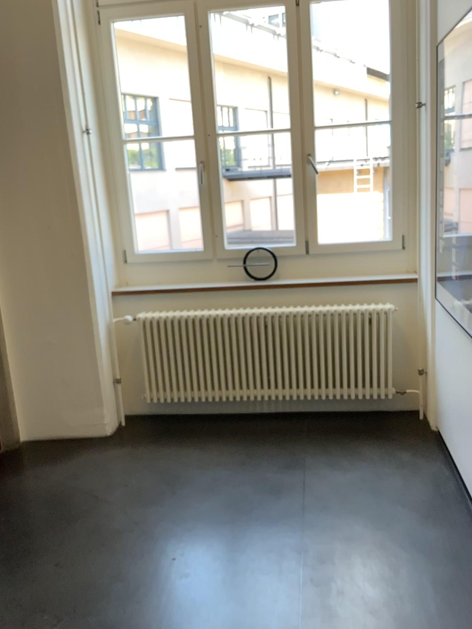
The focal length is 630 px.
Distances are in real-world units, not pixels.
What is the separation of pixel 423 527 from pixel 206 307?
197cm

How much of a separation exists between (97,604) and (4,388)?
72.6 inches

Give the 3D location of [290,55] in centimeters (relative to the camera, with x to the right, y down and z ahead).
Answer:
(33, -160, 392)

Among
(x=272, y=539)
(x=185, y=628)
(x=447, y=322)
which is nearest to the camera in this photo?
(x=185, y=628)

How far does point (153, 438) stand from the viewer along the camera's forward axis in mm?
3979

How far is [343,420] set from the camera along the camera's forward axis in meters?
4.02

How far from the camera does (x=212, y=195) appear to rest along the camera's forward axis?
13.6ft

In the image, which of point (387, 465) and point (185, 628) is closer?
point (185, 628)

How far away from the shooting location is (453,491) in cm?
307

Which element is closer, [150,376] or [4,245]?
[4,245]

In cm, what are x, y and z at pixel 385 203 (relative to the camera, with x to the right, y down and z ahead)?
(96, -71, 407)

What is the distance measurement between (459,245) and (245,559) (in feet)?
5.41

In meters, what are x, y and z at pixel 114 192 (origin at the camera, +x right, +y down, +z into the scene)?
(-0.79, -0.80, 4.18)

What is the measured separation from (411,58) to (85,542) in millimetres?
3183

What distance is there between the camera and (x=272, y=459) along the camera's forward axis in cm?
356

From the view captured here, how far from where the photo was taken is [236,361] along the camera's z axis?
406cm

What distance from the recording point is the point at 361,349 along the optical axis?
400cm

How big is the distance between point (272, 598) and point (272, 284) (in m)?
2.16

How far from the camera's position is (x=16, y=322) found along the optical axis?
3.91 m

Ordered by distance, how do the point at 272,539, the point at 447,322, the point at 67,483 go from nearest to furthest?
the point at 272,539, the point at 447,322, the point at 67,483

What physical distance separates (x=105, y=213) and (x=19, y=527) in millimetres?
2043

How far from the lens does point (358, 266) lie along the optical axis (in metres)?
4.11

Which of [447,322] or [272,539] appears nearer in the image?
[272,539]
